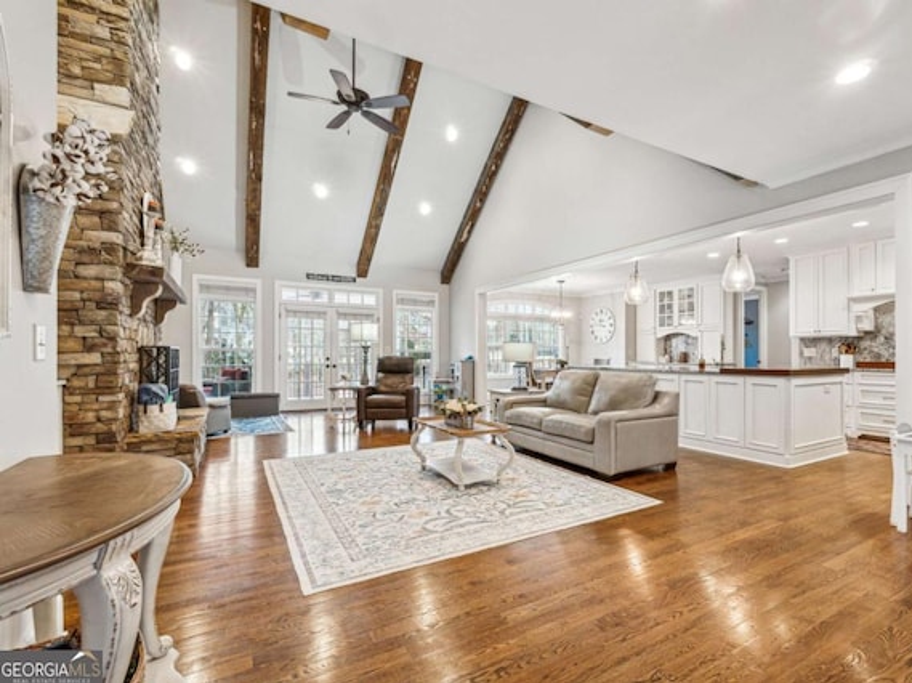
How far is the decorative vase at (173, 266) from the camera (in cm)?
496.7
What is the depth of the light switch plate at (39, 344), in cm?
161.8
